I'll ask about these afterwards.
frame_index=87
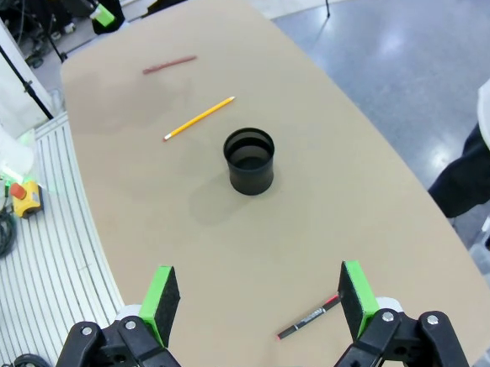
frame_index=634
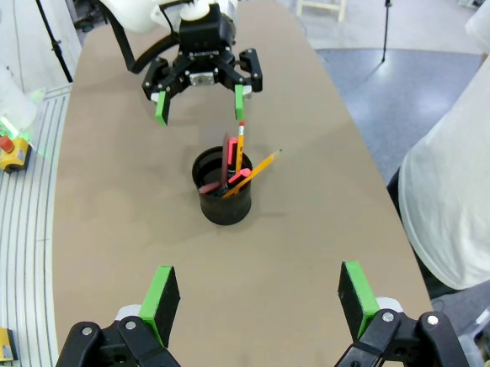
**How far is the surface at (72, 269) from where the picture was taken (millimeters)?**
About 435 mm.

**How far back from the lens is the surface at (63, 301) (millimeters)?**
About 409 mm.

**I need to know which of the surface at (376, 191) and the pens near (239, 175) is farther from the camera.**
The surface at (376, 191).

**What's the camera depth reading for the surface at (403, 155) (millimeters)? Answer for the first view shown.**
About 1616 mm.

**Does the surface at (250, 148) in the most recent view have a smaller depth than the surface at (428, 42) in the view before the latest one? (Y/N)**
Y.

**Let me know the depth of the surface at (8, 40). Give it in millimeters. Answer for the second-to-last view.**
About 1301 mm.

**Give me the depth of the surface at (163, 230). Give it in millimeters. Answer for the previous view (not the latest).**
About 542 mm.

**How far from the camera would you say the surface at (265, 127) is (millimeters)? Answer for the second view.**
About 575 mm.

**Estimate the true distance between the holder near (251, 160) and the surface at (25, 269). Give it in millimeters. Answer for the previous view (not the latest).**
About 672 mm.

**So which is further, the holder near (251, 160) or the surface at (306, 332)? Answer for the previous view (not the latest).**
The holder near (251, 160).

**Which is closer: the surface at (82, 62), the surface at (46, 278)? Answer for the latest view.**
The surface at (46, 278).

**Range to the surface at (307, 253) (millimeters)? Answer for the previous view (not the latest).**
About 507 mm.

